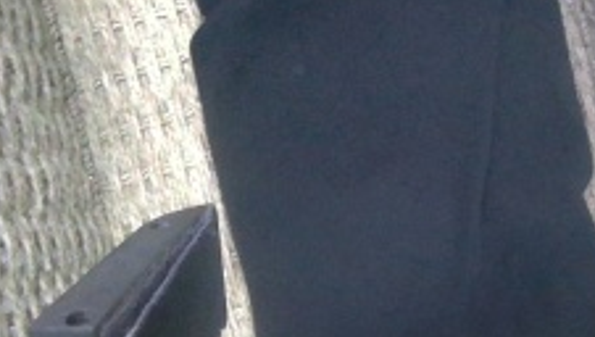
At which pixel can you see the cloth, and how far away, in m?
[396,148], 0.260 m

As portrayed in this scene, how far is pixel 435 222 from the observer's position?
253 millimetres

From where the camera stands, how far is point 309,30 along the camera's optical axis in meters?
0.272

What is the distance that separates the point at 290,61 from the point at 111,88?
0.091 metres

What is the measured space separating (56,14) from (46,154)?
0.083 m

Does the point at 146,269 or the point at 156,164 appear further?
the point at 156,164

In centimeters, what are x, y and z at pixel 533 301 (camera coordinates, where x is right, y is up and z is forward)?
(10.5, -5.9, 24.0)

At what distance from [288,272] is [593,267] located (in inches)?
5.47

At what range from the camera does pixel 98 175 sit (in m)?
0.294

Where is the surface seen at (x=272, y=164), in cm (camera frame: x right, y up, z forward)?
(-1.0, 0.2, 26.7)

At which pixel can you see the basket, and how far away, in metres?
[67, 82], 0.296 metres

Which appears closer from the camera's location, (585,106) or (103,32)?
(585,106)

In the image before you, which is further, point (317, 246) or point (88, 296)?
point (317, 246)

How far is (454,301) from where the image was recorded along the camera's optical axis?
0.809 feet

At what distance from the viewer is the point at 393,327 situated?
250mm

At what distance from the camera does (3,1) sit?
0.270 metres

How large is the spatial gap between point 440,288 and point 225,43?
0.488ft

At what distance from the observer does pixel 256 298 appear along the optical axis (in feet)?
0.875

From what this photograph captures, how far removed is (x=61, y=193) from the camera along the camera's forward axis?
26.1 centimetres
